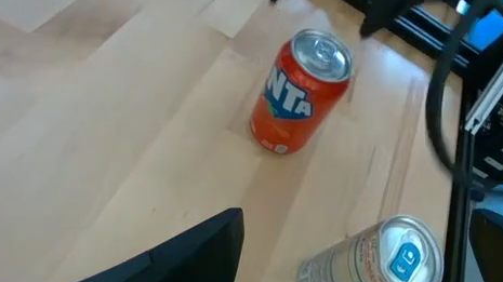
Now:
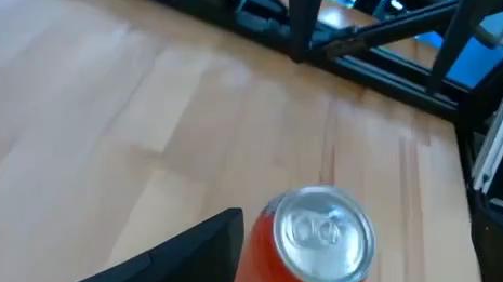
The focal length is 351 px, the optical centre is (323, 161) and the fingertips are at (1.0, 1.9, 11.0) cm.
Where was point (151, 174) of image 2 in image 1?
[222, 50]
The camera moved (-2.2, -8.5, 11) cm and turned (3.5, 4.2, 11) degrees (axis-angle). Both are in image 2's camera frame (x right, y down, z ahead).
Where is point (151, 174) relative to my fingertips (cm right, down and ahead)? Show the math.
In image 1: (222, 50)
Lens distortion: small
Without the rotation = (222, 50) rotated by (-3.5, -4.2, -11) degrees = (178, 94)
Shift in y = 94 - 174 = -80 px
Pixels from centre = 94 - 161 = -67 px
Depth = (focal length * move down - pixels from centre * move ahead) / shift = (351 * (-8.5) - (-67) * 11) / (-80) = (-2983.5 - (-737)) / (-80) = -2246.5 / (-80) = 28.1 cm
Right of the camera = (x - centre x) * depth / focal length = (151 - 323) * 28.1 / 351 = -13.8 cm
Down from the camera = (y - centre y) * depth / focal length = (174 - 161) * 28.1 / 351 = 1.0 cm
Offset = (right, down, depth) - fingertips = (-13.8, 1.0, 28.1) - (1.0, 1.9, 11.0) = (-14.8, -0.9, 17.1) cm
Would closing now pinch that exact spot? no
